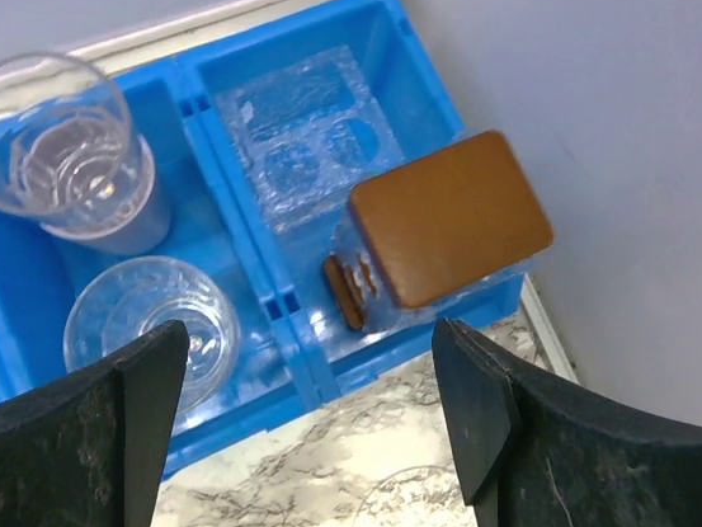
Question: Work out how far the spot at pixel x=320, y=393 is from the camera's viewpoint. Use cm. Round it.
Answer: Estimated at 31 centimeters.

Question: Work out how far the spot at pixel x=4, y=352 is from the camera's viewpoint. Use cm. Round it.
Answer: Estimated at 26 centimeters.

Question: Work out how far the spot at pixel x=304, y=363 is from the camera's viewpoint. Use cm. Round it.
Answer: Estimated at 29 centimeters.

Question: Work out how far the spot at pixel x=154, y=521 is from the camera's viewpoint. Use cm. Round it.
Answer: Estimated at 36 centimeters.

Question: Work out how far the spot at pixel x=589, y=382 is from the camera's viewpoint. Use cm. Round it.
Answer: Estimated at 43 centimeters.

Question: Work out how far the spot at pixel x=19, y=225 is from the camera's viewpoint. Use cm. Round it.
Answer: Estimated at 32 centimeters.

